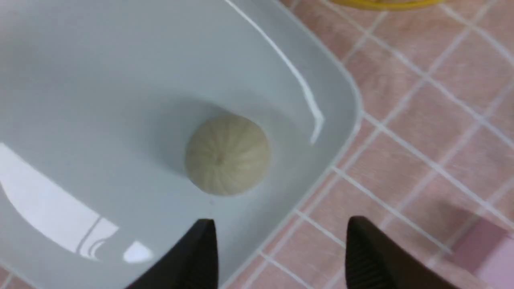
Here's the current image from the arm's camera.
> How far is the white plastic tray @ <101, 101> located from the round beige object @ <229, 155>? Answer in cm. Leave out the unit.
10.3
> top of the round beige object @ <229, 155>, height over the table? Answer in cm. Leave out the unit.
4.2
